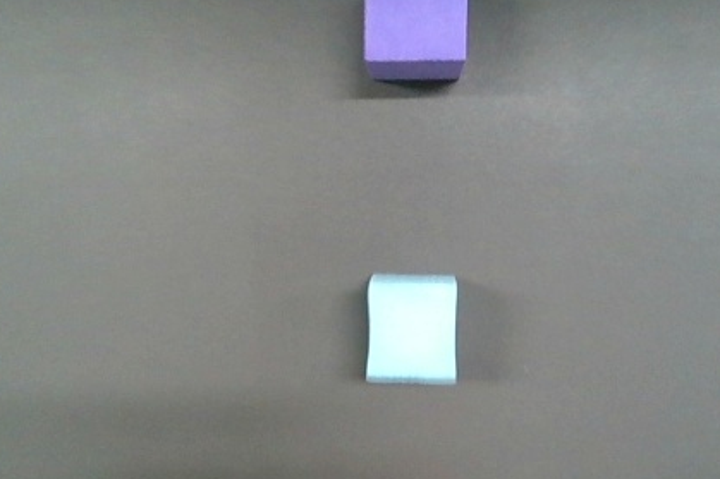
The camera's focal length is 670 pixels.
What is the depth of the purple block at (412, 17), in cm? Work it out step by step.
Actual size: about 6.3 cm
Endpoints: (363, 17), (468, 17)
Size in pixels = 468 - 363 = 105 px
Distance from the camera = focal length * actual size / size in pixels = 670 * 6.3 / 105 = 40.2 cm
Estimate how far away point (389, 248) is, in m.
0.48
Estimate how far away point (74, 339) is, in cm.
51.3
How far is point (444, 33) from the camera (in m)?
0.40
